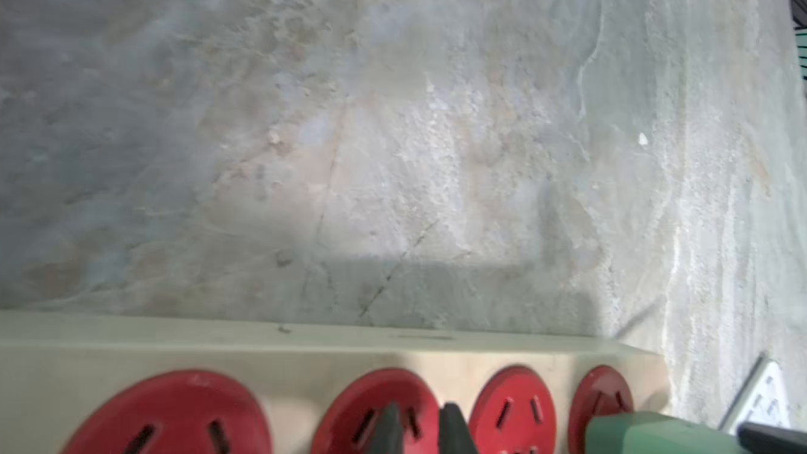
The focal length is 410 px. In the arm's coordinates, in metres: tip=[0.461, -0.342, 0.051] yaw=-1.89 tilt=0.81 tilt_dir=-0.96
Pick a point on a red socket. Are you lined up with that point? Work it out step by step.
Red socket: at (334, 450)
Spot straight below the gripper: (401, 405)
Offset right in the picture ≈ -0.018 m
Offset up in the picture ≈ -0.006 m
Picture right, in the arm's axes = (cos(yaw), sin(yaw)) = (cos(-1.89), sin(-1.89)) = (-0.314, -0.949)
Picture up, in the arm's axes = (-sin(yaw), cos(yaw)) = (0.949, -0.314)
Move = offset right × picture right + offset up × picture up = -0.018 × (-0.314, -0.949) + (-0.006) × (0.949, -0.314) = (0.000, 0.019) m
Goal = tip + move = (0.461, -0.342) + (0.000, 0.019) = (0.461, -0.323) m
Distance to move = √(0.000² + 0.019²) = 0.019 m
Lined up (within 0.02 m)? 0.019 < 0.02, so yes
